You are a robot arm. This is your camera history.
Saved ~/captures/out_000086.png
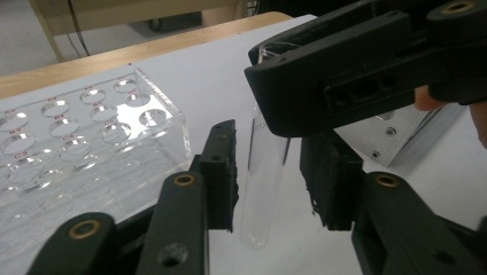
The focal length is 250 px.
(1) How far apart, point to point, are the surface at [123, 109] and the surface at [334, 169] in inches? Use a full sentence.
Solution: A straight line from the surface at [123, 109] to the surface at [334, 169] would be 5.8 in long.
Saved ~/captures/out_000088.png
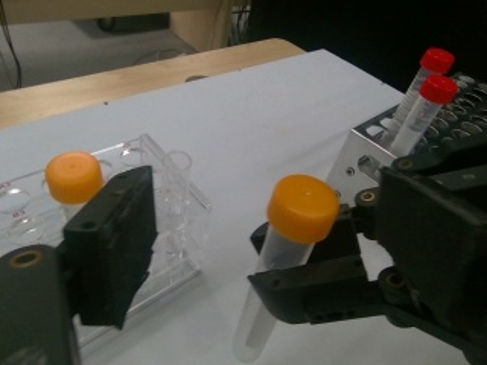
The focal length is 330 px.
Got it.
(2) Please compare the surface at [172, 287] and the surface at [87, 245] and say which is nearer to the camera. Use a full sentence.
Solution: Between the surface at [172, 287] and the surface at [87, 245], the lens is nearest to the surface at [87, 245].
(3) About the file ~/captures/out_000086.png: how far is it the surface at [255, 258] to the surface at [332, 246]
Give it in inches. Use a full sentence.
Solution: Measured point to point, the surface at [255, 258] and the surface at [332, 246] are 2.2 in apart.
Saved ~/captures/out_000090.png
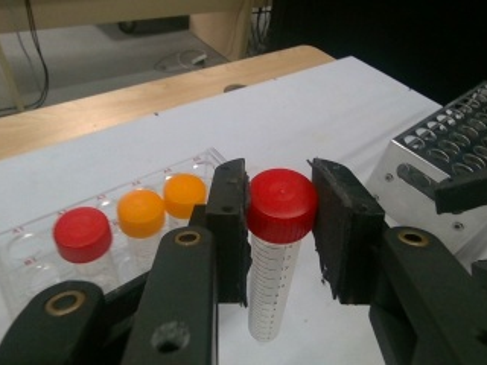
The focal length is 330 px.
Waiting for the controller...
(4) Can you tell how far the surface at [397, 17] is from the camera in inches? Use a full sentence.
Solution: Looking through the camera, the surface at [397, 17] is about 40.0 in away.
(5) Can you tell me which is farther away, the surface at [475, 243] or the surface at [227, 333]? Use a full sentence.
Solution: Between the surface at [475, 243] and the surface at [227, 333], the object deeper in the scene is the surface at [475, 243].
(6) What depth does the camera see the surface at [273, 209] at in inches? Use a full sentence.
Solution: Looking through the camera, the surface at [273, 209] is about 3.8 in away.
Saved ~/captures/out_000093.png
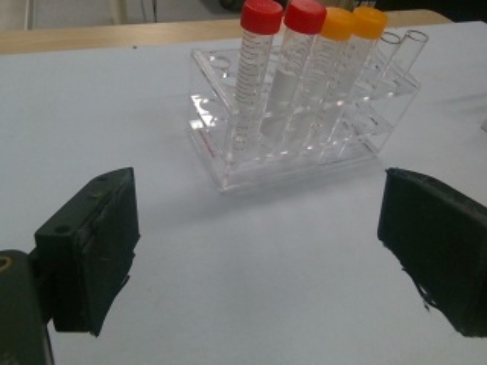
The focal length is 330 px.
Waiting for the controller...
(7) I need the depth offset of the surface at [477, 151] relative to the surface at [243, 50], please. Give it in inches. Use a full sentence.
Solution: The difference in camera distance, the surface at [477, 151] minus the surface at [243, 50], is 6.0 in.
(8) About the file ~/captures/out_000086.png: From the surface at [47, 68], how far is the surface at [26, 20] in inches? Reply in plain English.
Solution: Straight-line distance, the surface at [47, 68] to the surface at [26, 20]: 105.7 in.
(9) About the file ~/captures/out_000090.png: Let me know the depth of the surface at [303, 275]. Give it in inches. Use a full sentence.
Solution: Relative to the camera, the surface at [303, 275] sits at a depth of 10.8 in.
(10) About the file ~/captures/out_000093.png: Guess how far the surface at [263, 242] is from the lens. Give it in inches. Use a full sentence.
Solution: The camera sees the surface at [263, 242] at a depth of 8.8 in.
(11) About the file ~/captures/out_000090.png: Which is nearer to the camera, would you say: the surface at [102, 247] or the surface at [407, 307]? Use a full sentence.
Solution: Of the surface at [102, 247] and the surface at [407, 307], the shallower in depth is the surface at [407, 307].
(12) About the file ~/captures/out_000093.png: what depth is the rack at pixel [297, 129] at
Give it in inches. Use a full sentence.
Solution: The estimated depth of the rack at pixel [297, 129] from the camera is 9.4 in.
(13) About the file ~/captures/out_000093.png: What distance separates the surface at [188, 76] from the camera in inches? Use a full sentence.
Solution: The distance from the camera to the surface at [188, 76] is 13.6 in.
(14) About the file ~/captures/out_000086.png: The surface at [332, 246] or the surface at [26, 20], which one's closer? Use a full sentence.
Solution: Checking the surface at [26, 20] against the surface at [332, 246], the one with less depth is the surface at [332, 246].
